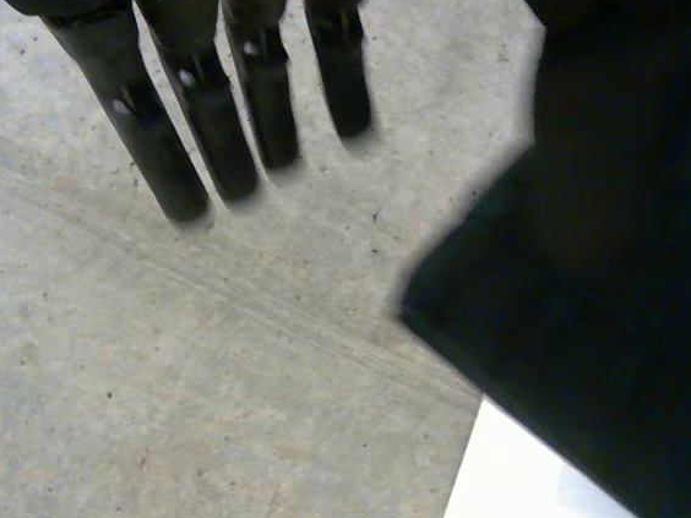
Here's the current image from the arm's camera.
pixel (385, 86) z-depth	570 millimetres
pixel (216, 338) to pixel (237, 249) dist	92 millimetres
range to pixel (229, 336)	458 millimetres
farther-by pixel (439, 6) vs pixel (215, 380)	176 millimetres
